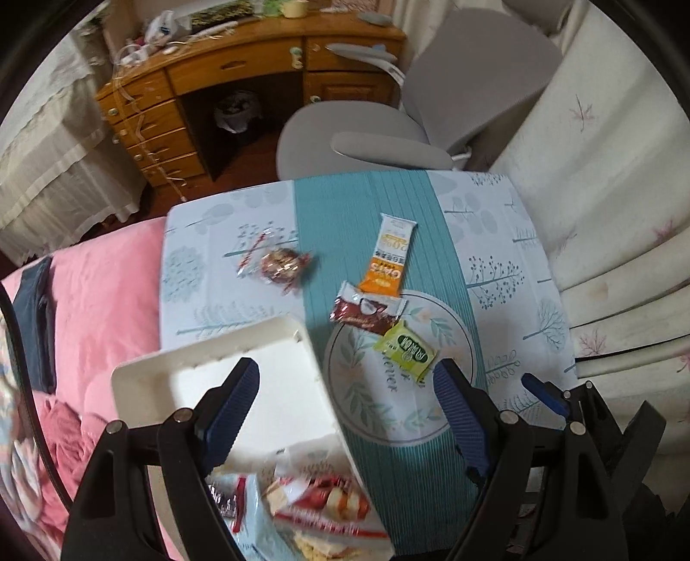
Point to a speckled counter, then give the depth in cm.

I can't tell, because I don't see any speckled counter.

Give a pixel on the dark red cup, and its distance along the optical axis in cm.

The camera can't see the dark red cup from here.

At which pixel can you see an orange-and-white bar, and how far away, in cm?

(388, 257), 34.0 cm

Check whether the camera can see a white bin. True or false?

true

Find a brown packet. Give the pixel, then the depth in cm.

(367, 313), 32.1 cm

The green packet nearer to the lens than the surface at (386, 156)? True or false?

true

